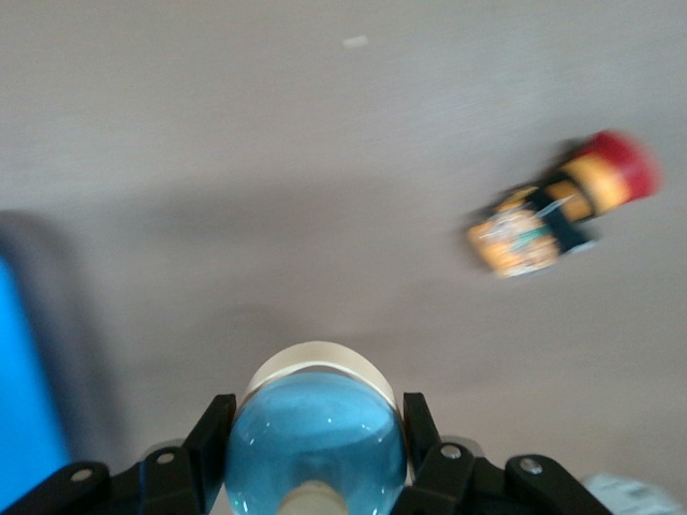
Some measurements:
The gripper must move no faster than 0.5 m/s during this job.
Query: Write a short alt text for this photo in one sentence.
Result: A black gripper with a rounded blue object between its fingers faces a grey surface where a blurry orange and red item lies.
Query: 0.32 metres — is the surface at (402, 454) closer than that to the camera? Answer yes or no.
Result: yes
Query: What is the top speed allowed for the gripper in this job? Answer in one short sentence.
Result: The gripper may move at up to 0.5 m/s.
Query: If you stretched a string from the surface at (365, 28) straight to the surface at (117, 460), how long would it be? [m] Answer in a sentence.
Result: The distance from the surface at (365, 28) to the surface at (117, 460) is 0.291 metres.
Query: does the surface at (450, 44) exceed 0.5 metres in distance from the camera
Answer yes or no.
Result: no
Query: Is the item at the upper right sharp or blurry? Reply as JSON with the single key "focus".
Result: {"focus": "blurry"}
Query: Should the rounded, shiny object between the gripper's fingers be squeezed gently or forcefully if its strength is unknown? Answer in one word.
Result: Gently
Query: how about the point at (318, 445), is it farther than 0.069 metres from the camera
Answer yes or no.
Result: yes
